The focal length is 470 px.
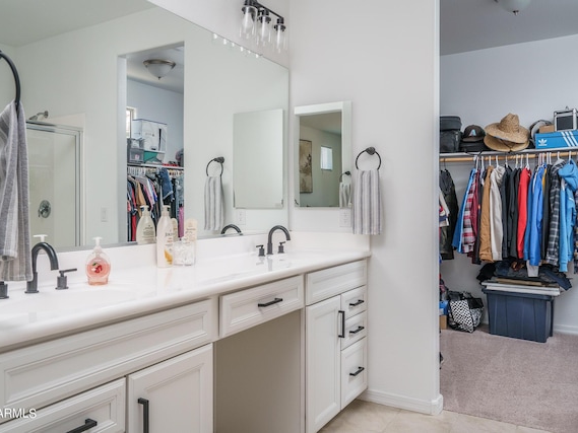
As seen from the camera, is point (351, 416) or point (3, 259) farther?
point (351, 416)

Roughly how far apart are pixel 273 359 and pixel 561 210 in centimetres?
276

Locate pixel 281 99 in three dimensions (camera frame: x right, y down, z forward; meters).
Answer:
(-0.04, -0.73, 2.93)

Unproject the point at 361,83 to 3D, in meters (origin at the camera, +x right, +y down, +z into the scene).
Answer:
(0.42, -0.78, 2.74)

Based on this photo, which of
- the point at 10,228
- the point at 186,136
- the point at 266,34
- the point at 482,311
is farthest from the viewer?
the point at 482,311

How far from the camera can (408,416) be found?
100.0 inches

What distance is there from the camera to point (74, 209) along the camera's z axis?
5.69ft

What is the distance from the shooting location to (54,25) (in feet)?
5.45

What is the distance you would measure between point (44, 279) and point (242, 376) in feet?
3.60

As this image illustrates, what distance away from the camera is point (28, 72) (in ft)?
5.17

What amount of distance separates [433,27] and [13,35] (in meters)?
2.00

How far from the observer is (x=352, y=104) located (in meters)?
2.76

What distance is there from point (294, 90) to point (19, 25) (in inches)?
66.8

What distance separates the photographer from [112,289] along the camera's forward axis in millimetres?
1579

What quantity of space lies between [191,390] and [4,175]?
33.0 inches

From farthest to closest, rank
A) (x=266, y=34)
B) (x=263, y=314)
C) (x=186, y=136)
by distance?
(x=266, y=34), (x=186, y=136), (x=263, y=314)

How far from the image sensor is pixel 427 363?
8.45 ft

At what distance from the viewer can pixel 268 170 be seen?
2865 mm

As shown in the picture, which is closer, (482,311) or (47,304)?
(47,304)

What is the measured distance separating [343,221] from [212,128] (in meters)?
0.95

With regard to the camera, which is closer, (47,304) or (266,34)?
(47,304)

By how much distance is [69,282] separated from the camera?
1.65 meters

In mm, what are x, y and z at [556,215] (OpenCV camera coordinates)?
(2094, -8, 3688)
